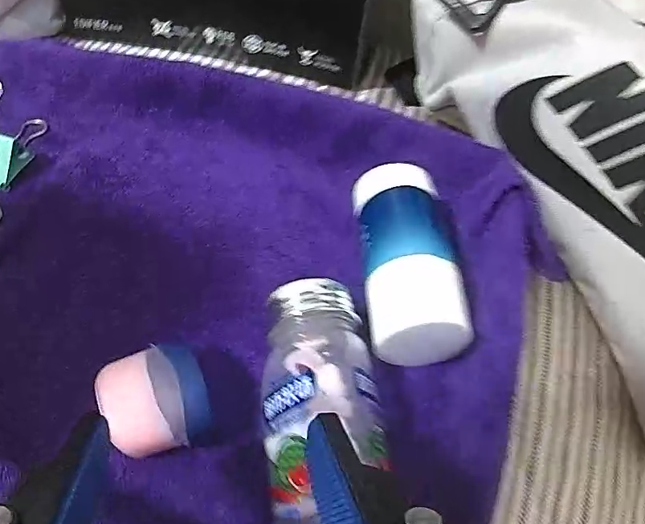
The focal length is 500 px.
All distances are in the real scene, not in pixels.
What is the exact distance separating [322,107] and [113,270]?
0.398 feet

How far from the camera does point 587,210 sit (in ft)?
0.60

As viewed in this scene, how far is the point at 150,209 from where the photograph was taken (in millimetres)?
211

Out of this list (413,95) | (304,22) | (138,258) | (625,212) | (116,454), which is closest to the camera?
(116,454)

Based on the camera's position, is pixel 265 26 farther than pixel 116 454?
Yes

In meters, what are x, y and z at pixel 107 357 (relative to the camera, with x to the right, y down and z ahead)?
(-0.079, 0.035, 0.167)

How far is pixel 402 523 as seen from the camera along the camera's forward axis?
3.02 inches

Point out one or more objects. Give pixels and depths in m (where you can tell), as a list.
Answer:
- blue-and-white bottle (411, 257): 0.174 m
- clear candy bottle (316, 385)

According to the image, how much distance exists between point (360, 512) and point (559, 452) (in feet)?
0.47

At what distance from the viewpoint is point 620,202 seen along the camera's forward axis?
0.17m

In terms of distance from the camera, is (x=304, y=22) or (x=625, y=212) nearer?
(x=625, y=212)

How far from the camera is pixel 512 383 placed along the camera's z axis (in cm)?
15.4

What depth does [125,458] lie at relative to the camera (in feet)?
0.48

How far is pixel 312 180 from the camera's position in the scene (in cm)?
23.5

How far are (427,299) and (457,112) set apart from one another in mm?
138

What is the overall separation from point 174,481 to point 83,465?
0.07 metres

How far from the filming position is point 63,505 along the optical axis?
0.07m

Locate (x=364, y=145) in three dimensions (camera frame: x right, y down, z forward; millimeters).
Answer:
(21, -55, 229)
